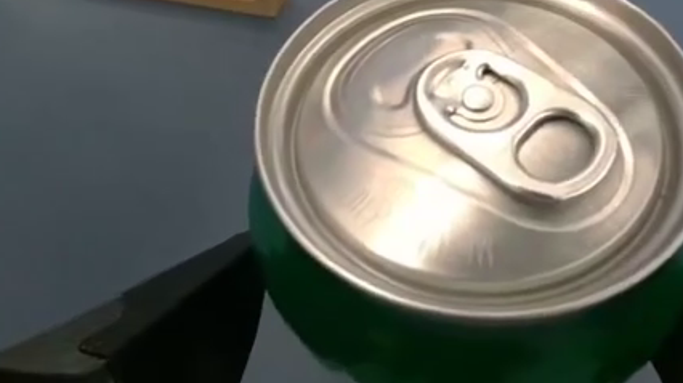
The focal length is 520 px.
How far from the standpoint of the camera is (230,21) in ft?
0.88

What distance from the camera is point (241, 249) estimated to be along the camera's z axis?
0.323 feet

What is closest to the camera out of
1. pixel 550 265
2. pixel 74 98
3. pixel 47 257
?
pixel 550 265

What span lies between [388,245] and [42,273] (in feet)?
0.57

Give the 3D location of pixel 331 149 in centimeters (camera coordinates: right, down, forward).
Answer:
(-0.1, -0.6, 8.0)

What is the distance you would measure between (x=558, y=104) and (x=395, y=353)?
0.04 meters

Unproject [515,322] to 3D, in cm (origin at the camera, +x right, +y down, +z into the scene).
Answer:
(2.3, 1.7, 6.7)

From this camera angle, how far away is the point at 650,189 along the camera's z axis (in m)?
0.07

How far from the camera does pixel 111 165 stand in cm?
22.5

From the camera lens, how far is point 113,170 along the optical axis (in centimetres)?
22.4

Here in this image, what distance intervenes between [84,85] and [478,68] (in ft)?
0.75

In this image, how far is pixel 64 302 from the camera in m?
0.19

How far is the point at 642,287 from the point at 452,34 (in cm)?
4.9

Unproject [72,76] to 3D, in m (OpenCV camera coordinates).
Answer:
(-0.129, -0.056, 0.261)

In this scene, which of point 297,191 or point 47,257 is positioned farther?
point 47,257

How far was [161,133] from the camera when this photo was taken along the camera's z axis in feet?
0.76

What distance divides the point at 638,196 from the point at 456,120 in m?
0.03

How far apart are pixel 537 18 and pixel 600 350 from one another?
55 millimetres

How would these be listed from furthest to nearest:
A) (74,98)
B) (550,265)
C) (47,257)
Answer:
1. (74,98)
2. (47,257)
3. (550,265)

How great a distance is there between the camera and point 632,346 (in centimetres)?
7.1

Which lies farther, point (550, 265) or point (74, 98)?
point (74, 98)

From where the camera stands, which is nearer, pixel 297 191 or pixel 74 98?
pixel 297 191

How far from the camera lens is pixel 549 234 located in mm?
70
